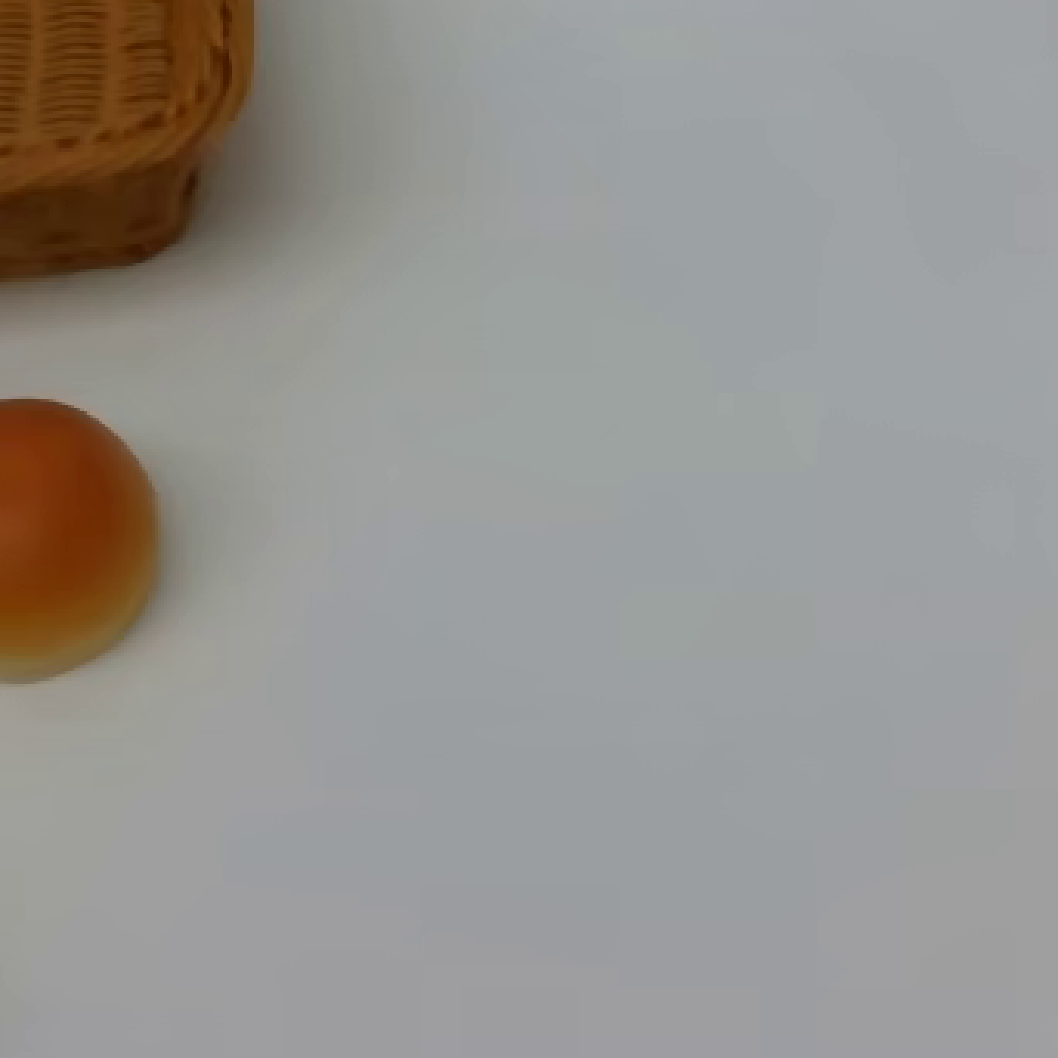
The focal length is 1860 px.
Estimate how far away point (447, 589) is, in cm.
45.5
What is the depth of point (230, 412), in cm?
50.1
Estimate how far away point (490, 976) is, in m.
0.389
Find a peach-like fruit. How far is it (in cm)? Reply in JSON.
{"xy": [17, 536], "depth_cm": 42.2}
